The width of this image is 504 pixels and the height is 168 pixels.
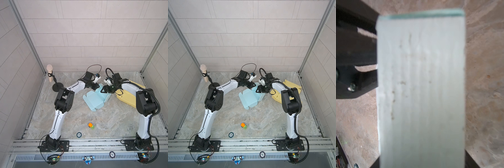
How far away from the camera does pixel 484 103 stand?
4.38 inches

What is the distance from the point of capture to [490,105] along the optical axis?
0.353 feet

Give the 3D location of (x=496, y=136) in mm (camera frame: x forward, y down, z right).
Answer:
(104, 57, 90)

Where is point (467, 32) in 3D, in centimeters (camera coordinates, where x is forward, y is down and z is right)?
(12.3, -6.1, 6.1)

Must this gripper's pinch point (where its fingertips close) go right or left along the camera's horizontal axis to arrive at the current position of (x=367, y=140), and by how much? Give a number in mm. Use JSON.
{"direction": "left", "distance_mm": 165}

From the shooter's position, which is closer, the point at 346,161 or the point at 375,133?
the point at 375,133

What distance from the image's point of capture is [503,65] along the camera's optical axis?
102 millimetres

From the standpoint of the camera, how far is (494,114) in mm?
105

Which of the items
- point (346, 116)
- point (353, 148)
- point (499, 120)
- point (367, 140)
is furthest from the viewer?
point (346, 116)

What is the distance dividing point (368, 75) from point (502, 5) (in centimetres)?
15.3

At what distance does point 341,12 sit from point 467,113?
14.6cm

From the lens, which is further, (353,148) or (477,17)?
(353,148)

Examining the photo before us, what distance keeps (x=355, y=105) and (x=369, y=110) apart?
0.331 feet

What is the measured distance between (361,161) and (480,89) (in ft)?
1.375

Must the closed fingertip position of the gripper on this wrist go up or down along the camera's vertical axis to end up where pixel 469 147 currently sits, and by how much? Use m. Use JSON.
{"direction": "down", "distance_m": 0.024}

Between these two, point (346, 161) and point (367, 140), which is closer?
point (367, 140)

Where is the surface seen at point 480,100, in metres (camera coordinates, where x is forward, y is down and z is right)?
(0.114, 0.019, 0.075)

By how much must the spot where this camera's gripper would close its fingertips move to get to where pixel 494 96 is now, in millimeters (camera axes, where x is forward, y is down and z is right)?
(15, -43, 85)

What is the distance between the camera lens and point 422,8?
16.4 centimetres

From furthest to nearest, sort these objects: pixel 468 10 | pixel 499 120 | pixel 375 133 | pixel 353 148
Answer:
pixel 353 148, pixel 375 133, pixel 468 10, pixel 499 120

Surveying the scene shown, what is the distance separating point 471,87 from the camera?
0.120 m

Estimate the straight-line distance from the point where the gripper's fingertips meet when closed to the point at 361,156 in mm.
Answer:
354

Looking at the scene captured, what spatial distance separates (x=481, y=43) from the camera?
0.374ft

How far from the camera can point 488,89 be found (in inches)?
4.31

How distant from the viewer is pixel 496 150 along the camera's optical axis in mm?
103
